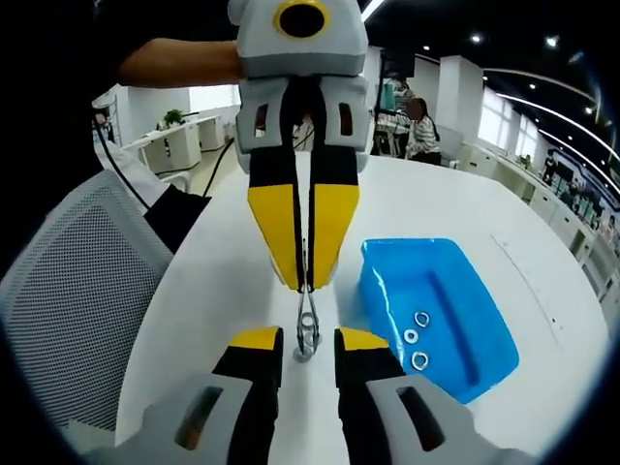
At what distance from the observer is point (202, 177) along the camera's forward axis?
7.834 ft

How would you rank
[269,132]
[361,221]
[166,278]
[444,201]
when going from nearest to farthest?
[269,132] → [166,278] → [361,221] → [444,201]

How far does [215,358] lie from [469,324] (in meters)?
0.250

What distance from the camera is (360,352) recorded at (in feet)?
0.261

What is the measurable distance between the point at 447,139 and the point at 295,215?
2.325 m

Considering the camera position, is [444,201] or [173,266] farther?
[444,201]

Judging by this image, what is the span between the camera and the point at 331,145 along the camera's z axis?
0.095 meters

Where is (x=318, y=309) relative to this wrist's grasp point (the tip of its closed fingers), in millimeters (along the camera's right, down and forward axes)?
(3, 10, 68)

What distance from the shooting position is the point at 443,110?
2.784 m

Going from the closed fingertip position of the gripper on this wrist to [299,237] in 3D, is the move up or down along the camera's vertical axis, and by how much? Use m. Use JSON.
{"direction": "up", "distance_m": 0.061}

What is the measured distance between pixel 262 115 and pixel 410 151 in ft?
7.501

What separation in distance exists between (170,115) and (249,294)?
12.789ft

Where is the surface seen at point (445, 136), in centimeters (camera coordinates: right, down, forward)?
(141.2, -106.7, 162.9)

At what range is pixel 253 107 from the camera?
98 millimetres

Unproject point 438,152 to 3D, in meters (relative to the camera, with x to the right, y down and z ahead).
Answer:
(1.280, -0.853, 1.649)

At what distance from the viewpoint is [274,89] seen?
0.099m

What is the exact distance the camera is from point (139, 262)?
0.642 ft

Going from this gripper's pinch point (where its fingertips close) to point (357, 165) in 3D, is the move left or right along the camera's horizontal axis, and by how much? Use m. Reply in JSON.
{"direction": "right", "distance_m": 0.020}

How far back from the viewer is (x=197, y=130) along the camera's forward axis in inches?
105.76

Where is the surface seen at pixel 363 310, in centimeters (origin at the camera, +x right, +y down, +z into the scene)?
(5.3, 7.4, 19.2)

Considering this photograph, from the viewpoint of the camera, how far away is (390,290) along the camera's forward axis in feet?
0.689

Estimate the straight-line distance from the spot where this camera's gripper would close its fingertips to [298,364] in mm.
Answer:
51

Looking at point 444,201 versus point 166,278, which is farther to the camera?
point 444,201

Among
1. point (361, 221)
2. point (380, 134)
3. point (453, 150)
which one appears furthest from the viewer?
point (380, 134)

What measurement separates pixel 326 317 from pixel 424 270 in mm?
136

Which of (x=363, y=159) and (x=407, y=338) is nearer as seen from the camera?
(x=363, y=159)

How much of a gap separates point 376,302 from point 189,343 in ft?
0.577
